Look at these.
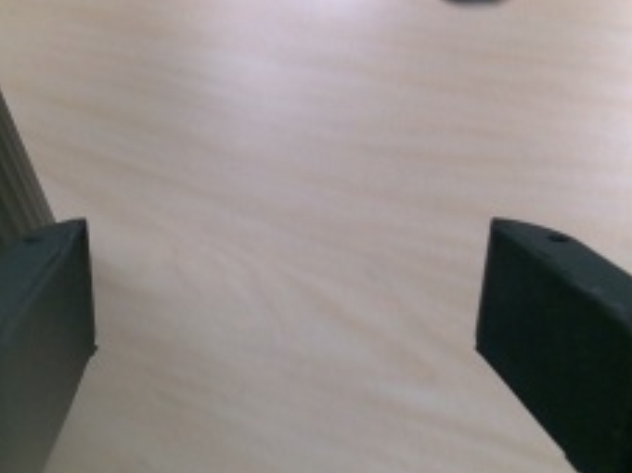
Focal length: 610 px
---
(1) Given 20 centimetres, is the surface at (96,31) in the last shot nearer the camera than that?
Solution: No
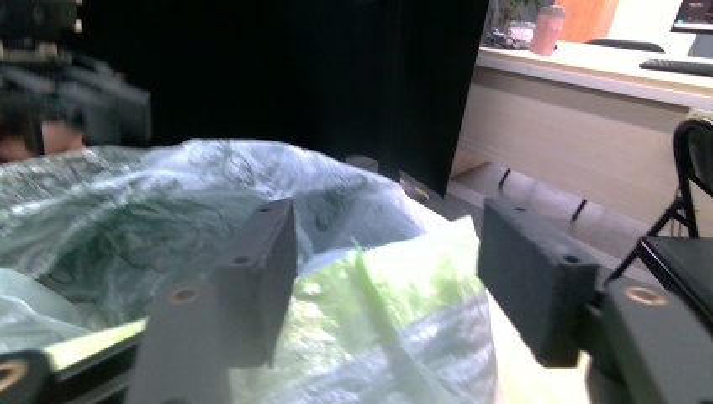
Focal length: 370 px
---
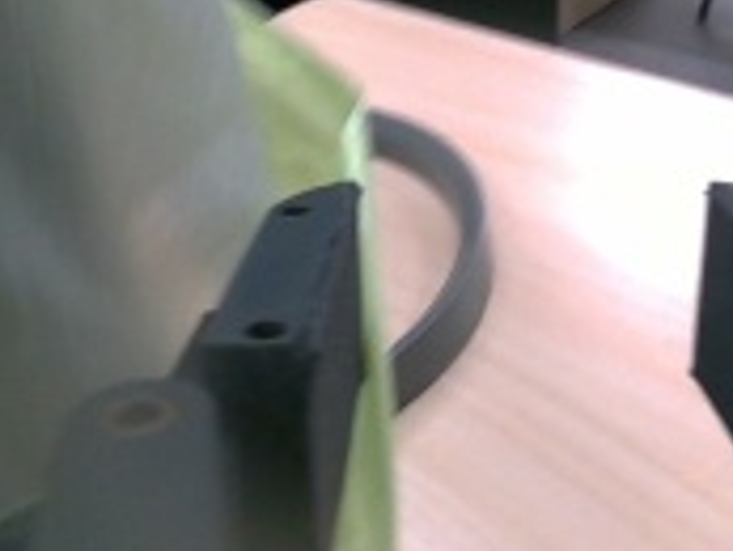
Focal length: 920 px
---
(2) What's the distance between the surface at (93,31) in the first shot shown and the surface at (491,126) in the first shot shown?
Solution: 26.7 centimetres
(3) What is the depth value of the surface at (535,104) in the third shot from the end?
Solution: 31.8 centimetres
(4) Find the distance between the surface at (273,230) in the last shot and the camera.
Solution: 9.5 centimetres
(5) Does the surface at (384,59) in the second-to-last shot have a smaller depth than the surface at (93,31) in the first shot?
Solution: No
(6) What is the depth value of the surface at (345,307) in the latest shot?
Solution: 8.9 centimetres
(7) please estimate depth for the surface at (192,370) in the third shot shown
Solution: 7.4 centimetres
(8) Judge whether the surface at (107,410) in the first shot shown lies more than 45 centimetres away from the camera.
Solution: No
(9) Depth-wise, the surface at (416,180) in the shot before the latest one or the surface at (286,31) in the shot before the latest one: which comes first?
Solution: The surface at (286,31) in the shot before the latest one
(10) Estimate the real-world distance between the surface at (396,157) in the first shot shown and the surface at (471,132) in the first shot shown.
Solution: 4.1 centimetres
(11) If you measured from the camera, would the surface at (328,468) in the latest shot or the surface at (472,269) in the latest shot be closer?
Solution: The surface at (328,468) in the latest shot
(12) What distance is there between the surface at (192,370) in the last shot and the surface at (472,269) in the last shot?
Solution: 31.0 centimetres
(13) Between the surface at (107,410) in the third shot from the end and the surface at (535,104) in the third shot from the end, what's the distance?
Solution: 24.9 centimetres
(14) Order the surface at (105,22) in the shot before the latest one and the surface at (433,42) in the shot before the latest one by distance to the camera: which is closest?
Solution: The surface at (105,22) in the shot before the latest one
